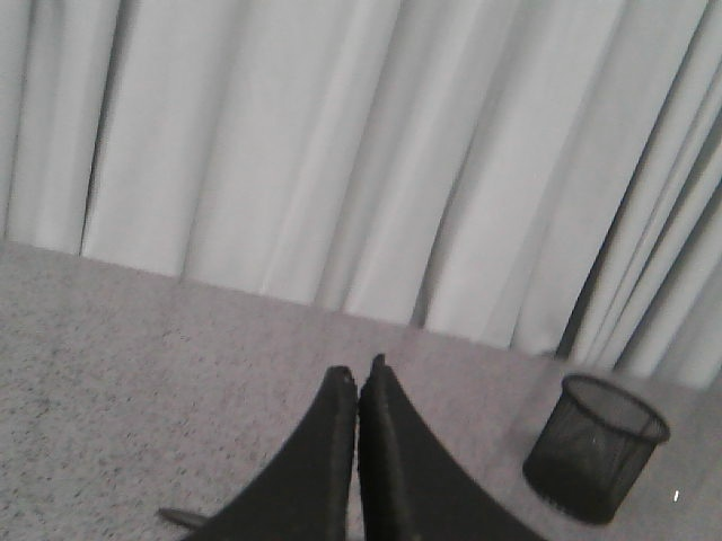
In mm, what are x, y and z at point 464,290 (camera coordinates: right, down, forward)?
(132, 54, 717)

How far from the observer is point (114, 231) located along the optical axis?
580 mm

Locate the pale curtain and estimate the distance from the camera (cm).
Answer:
(340, 158), 59.8 cm

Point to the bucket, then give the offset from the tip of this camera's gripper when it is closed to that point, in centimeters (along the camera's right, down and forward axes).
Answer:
(595, 448), offset (18.8, 12.8, 33.6)

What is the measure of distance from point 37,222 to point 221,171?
187 mm

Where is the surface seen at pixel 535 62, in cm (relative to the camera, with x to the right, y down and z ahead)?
(19.3, -20.7, 62.4)

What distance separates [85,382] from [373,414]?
0.40 metres

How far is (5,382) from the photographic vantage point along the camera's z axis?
392 mm

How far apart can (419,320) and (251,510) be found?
2.240 feet

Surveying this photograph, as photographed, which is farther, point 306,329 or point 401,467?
point 306,329

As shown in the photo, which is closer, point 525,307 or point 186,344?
point 186,344

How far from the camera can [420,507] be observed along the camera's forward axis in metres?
0.07

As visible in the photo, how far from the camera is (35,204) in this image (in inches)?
21.92

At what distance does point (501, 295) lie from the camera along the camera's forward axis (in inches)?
28.47

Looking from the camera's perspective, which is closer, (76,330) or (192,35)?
(76,330)

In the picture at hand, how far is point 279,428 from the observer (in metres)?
0.45

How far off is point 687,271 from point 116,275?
29.89 inches

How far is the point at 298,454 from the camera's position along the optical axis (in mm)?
79

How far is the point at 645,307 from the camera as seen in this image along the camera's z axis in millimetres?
828
